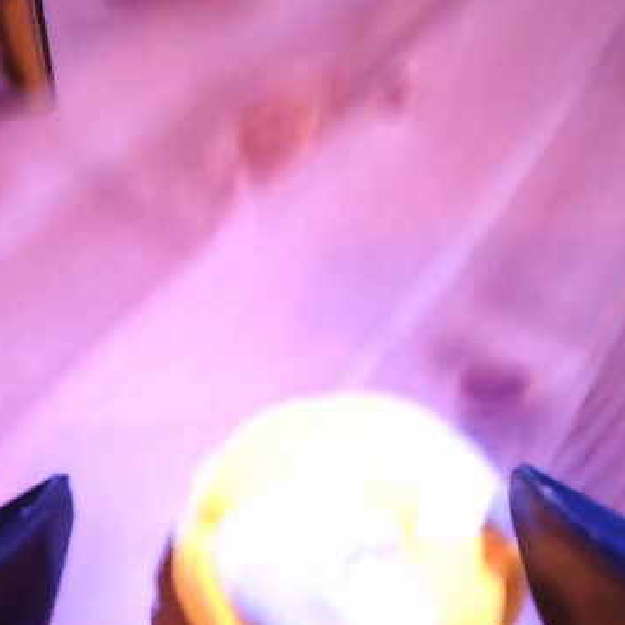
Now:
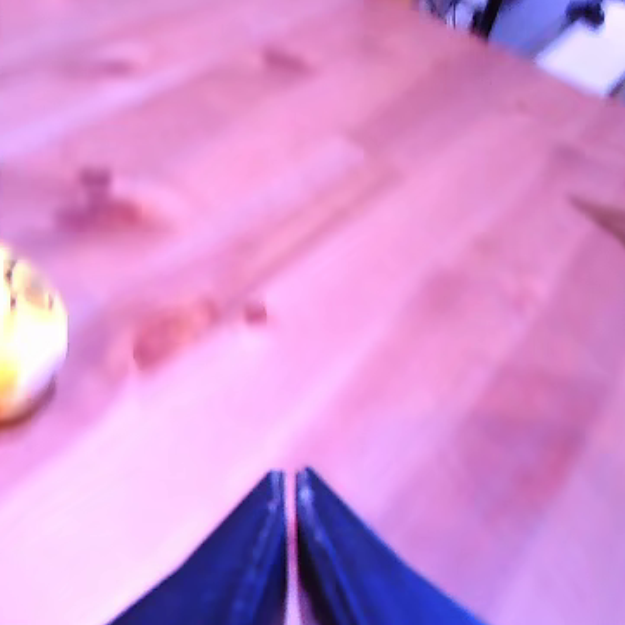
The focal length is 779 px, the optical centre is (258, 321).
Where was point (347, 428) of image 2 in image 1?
[542, 236]
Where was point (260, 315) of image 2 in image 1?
[397, 100]
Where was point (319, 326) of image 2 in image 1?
[479, 108]
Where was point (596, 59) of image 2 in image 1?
out of view
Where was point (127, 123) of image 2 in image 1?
out of view
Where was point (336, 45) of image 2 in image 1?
out of view
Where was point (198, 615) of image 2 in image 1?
on the gripper
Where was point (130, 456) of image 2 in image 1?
[257, 288]
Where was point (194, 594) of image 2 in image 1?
on the gripper
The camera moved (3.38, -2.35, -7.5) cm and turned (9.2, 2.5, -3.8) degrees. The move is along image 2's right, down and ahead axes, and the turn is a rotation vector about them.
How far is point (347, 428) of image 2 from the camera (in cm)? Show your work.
Match in image 1: (542, 236)
Lens distortion: small
With the camera's turn undone = (542, 236) rotated by (-9.2, -2.5, 3.8) degrees = (504, 379)
Disparity in x = 504 - 347 = 157 px
Pixels from centre = 504 - 258 = 246 px
Depth = (focal length × move right - pixels from centre × move ahead) / disparity = (779 × 3.38 - 246 × (-7.5)) / 157 = (2633.02 - (-1845)) / 157 = 4478.02 / 157 = 28.5 cm
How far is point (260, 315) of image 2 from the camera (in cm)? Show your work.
Match in image 1: (397, 100)
Lens distortion: small
With the camera's turn undone = (397, 100) rotated by (-9.2, -2.5, 3.8) degrees = (368, 239)
Disparity in x = 368 - 260 = 108 px
Pixels from centre = 368 - 258 = 110 px
Depth = (focal length × move right - pixels from centre × move ahead) / disparity = (779 × 3.38 - 110 × (-7.5)) / 108 = (2633.02 - (-825)) / 108 = 3458.02 / 108 = 32.0 cm
